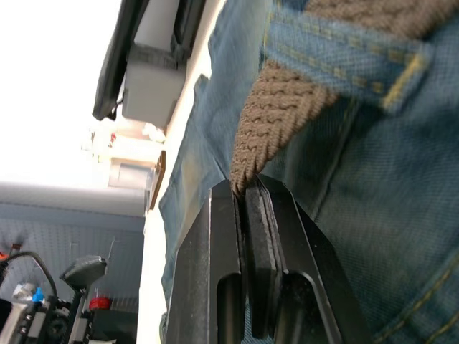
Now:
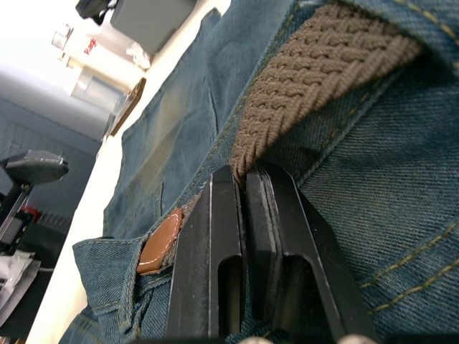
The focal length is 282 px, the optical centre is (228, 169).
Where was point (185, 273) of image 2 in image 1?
on the gripper
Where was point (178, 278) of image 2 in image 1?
on the gripper
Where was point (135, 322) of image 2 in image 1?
out of view
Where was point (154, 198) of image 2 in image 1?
hidden
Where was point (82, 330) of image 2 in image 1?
out of view
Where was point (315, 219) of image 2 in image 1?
on the gripper
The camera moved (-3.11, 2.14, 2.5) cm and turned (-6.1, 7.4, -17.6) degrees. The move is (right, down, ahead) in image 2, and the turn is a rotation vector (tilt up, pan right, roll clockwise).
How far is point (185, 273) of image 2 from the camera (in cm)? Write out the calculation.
In image 1: it moves with the camera, so can't triangulate
Depth ≈ 5.9 cm
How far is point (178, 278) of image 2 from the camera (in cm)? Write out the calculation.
In image 1: it moves with the camera, so can't triangulate
Depth ≈ 5.8 cm
